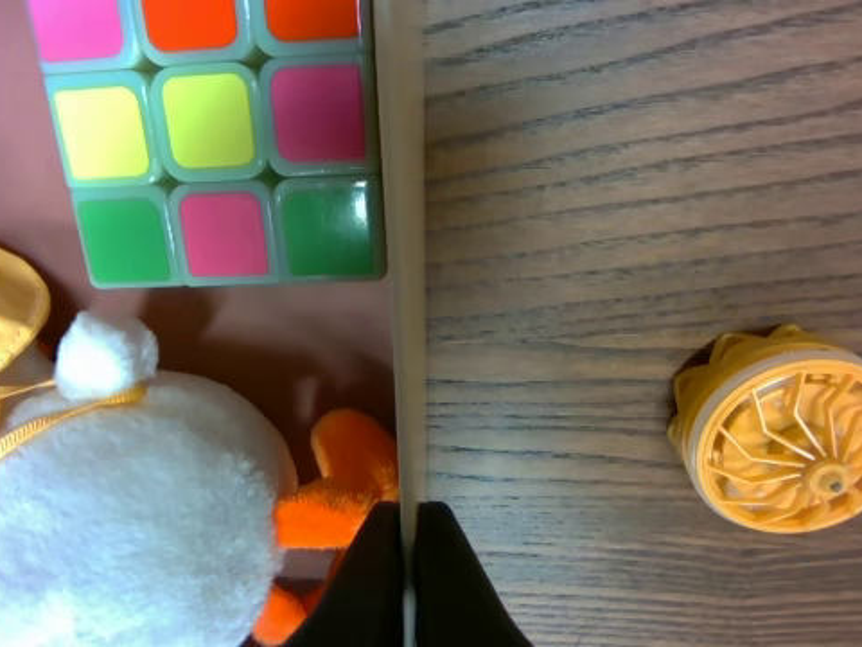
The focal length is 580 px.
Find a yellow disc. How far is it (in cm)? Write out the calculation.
Position in the image: (792, 425)
Edge pixels: (744, 526), (825, 344)
Size in pixels = √((825 − 744)² + (526 − 344)²) = 199 px
True size ≈ 5.1 cm
Distance from the camera = focal length × true size ÷ size in pixels = 580 × 5.1 ÷ 199 = 14.9 cm
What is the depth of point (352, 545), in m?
0.076
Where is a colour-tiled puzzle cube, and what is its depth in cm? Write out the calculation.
Position in the image: (214, 90)
Edge pixels: (60, 145), (377, 133)
Size in pixels = √((377 − 60)² + (145 − 133)²) = 317 px
True size ≈ 5.9 cm
Distance from the camera = focal length × true size ÷ size in pixels = 580 × 5.9 ÷ 317 = 10.8 cm
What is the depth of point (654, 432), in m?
0.170
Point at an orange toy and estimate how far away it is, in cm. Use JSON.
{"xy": [322, 513], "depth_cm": 14.4}
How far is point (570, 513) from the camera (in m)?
0.182
